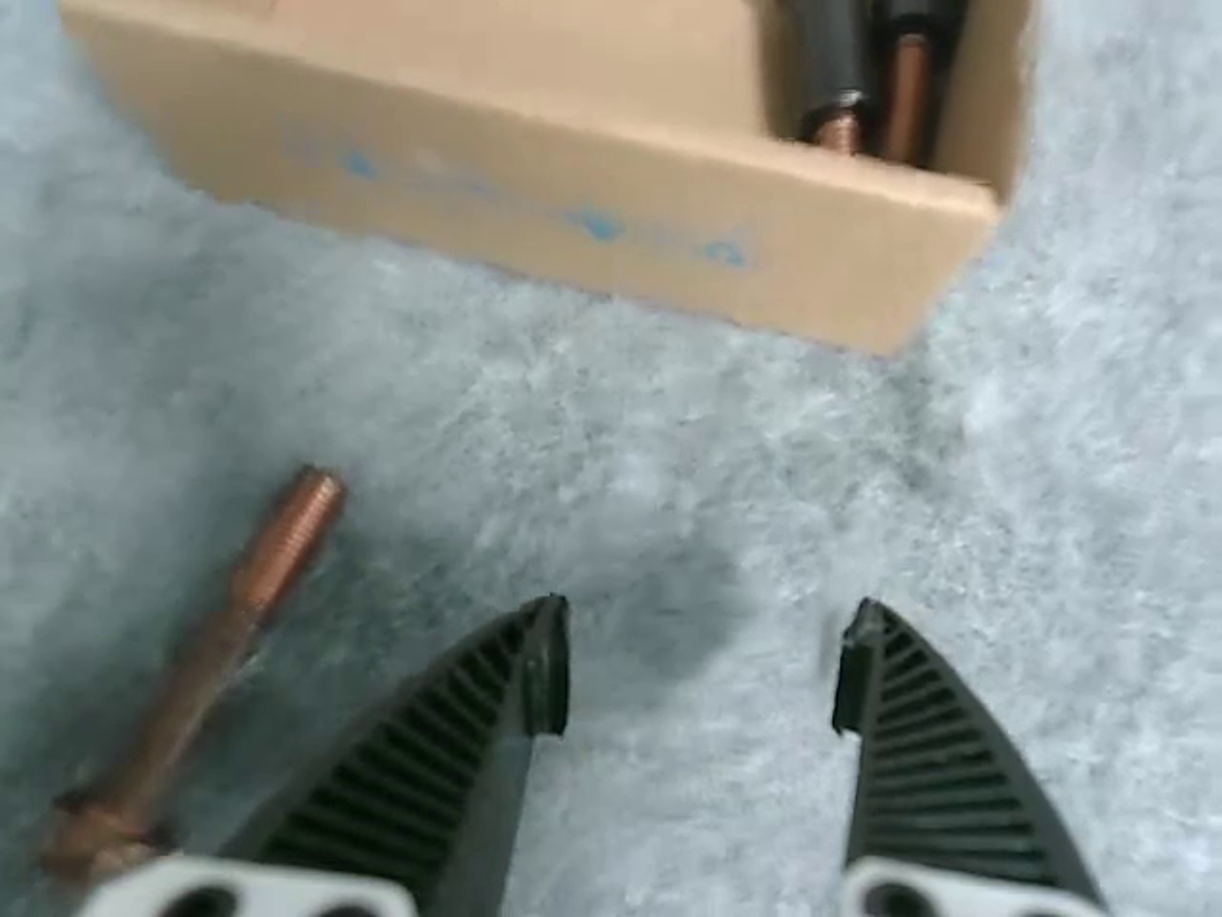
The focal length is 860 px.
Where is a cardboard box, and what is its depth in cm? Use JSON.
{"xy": [592, 144], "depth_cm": 13.3}
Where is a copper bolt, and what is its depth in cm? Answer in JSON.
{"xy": [104, 835], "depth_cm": 13.4}
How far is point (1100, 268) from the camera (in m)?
0.182
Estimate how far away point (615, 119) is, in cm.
13.0
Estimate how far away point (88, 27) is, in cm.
13.8
